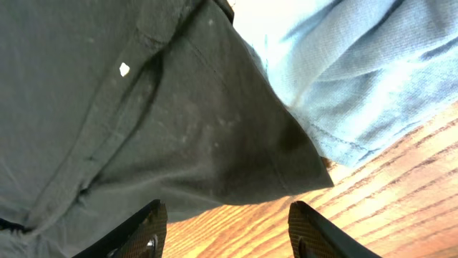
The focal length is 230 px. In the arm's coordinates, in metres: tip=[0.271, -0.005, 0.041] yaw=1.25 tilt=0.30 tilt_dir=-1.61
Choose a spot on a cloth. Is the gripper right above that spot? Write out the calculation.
Cloth: at (355, 56)
Where the gripper would land: (251, 147)
Offset right in the image ~ 0.041 m
Offset up in the image ~ 0.058 m
Image right, in the arm's axes = (cos(yaw), sin(yaw)) = (cos(1.25), sin(1.25)) = (0.315, 0.949)
Image up, in the arm's axes = (-sin(yaw), cos(yaw)) = (-0.949, 0.315)
Move = offset right * image right + offset up * image up = 0.041 * (0.315, 0.949) + 0.058 * (-0.949, 0.315) = (-0.042, 0.057) m
New position = tip + move = (0.271, -0.005) + (-0.042, 0.057) = (0.229, 0.052) m
Length of the move = sqrt((-0.042)**2 + 0.057**2) = 0.071 m
Lined up (within 0.02 m)? 0.071 >= 0.02, so no
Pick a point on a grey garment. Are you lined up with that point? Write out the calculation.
Grey garment: at (175, 132)
Where the gripper would land: (251, 147)
Offset right in the image ~ -0.049 m
Offset up in the image ~ 0.002 m
Image right, in the arm's axes = (cos(yaw), sin(yaw)) = (cos(1.25), sin(1.25)) = (0.315, 0.949)
Image up, in the arm's axes = (-sin(yaw), cos(yaw)) = (-0.949, 0.315)
Move = offset right * image right + offset up * image up = -0.049 * (0.315, 0.949) + 0.002 * (-0.949, 0.315) = (-0.017, -0.046) m
New position = tip + move = (0.271, -0.005) + (-0.017, -0.046) = (0.254, -0.051) m
Length of the move = sqrt((-0.017)**2 + (-0.046)**2) = 0.049 m
Lined up (within 0.02 m)? 0.049 >= 0.02, so no
